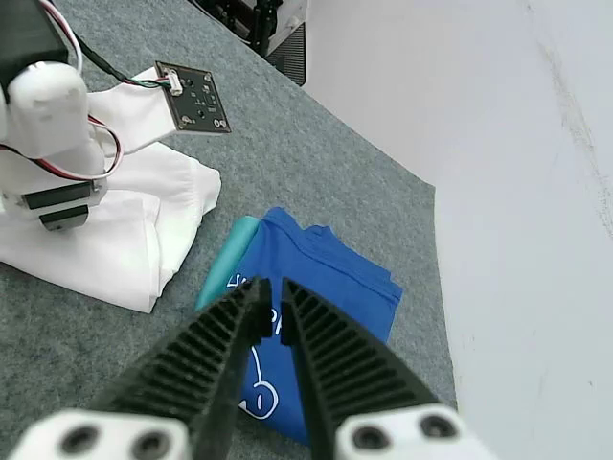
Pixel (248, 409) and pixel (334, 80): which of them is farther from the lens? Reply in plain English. Of pixel (248, 409) and pixel (334, 80), the more remote from the camera is pixel (334, 80).
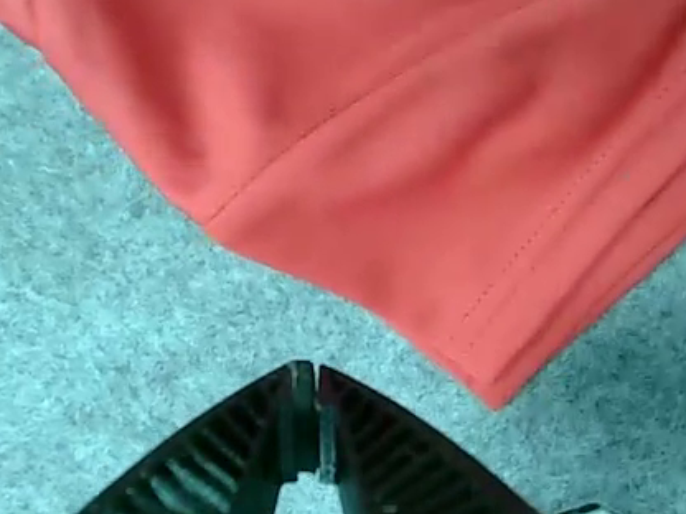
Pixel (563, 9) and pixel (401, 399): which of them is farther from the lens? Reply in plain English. Of pixel (563, 9) and pixel (401, 399), the more remote from the camera is pixel (401, 399).
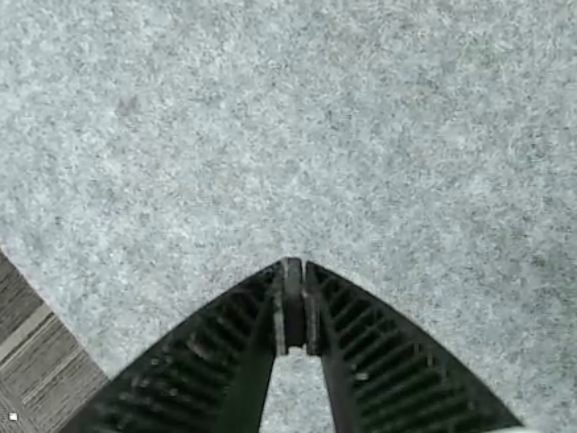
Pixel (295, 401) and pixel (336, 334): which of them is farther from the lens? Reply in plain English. Of pixel (295, 401) and pixel (336, 334), the more remote from the camera is pixel (295, 401).
